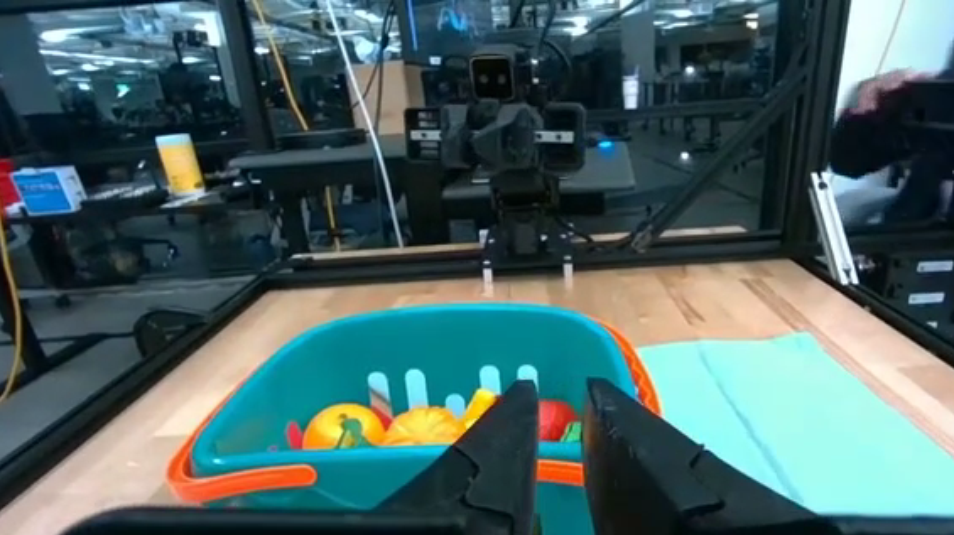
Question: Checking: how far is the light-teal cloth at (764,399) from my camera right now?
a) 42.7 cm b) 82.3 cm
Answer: a)

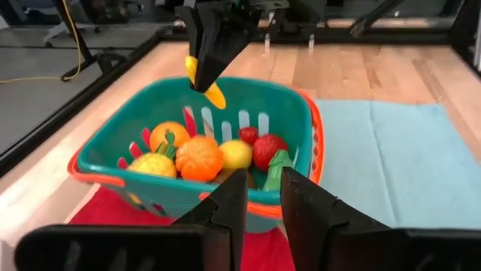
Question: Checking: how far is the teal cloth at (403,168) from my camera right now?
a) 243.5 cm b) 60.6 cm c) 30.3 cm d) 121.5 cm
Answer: c)

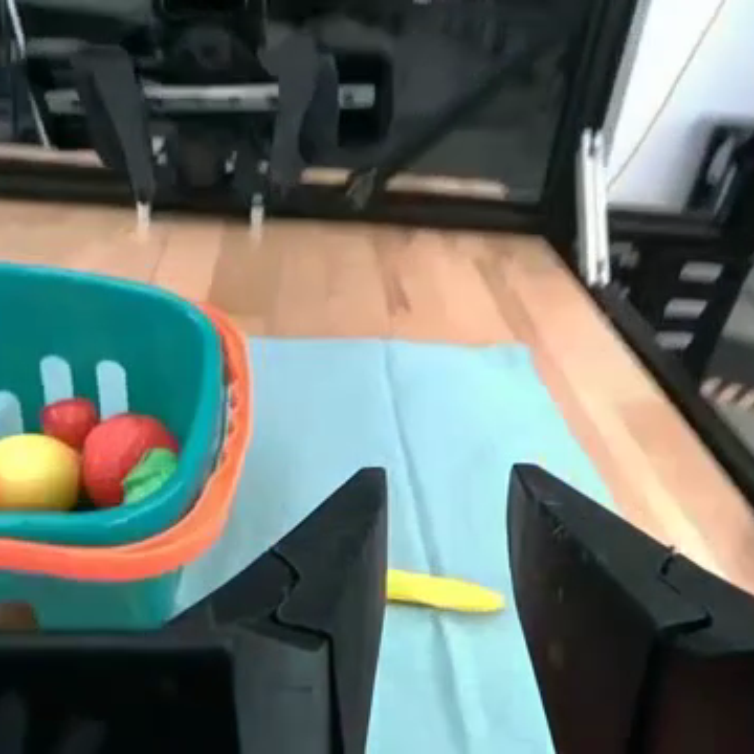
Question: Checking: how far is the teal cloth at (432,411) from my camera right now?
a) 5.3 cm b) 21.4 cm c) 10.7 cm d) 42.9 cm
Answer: d)

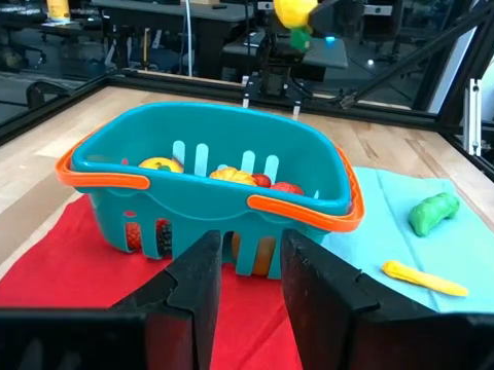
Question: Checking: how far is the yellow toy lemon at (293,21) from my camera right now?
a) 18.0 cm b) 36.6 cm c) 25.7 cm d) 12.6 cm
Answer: b)

